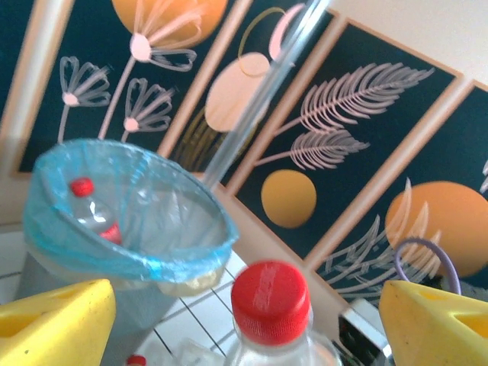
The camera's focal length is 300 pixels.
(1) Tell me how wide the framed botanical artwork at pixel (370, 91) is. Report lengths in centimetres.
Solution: 30.1
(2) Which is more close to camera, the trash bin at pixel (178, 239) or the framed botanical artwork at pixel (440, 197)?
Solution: trash bin
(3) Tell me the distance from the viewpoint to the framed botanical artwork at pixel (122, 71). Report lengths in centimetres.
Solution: 57.3
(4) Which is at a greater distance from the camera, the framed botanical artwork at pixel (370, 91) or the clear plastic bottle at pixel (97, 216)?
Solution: framed botanical artwork
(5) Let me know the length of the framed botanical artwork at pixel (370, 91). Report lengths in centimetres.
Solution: 61.5
